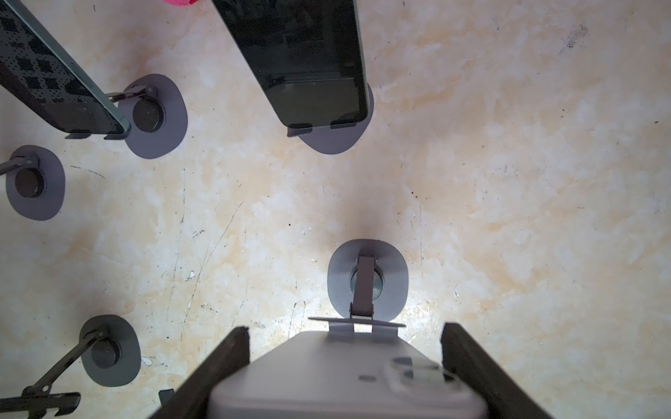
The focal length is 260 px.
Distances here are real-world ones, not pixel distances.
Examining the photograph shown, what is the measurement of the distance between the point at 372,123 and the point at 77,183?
0.35 meters

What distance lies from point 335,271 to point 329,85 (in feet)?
0.56

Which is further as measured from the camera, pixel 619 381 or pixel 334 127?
pixel 619 381

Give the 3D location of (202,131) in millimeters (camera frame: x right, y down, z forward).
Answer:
(-142, -79, 280)

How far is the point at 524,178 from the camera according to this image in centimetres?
22.9

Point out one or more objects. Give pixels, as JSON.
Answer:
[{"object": "grey-backed phone", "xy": [332, 381]}]

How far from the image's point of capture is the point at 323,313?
10.81 inches

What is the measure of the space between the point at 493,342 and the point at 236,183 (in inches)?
11.90

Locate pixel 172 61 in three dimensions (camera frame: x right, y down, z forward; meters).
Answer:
(-0.175, -0.151, 0.279)

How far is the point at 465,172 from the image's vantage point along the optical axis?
0.779 feet

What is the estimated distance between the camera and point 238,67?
267mm

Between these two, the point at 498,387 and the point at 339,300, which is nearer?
the point at 498,387

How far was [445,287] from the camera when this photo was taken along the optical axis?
25.0 cm

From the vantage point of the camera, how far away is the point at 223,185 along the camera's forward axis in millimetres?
282

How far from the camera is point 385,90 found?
24.3cm

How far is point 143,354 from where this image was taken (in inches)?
12.54

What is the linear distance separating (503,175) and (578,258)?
3.89 inches

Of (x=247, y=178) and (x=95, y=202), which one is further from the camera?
(x=95, y=202)
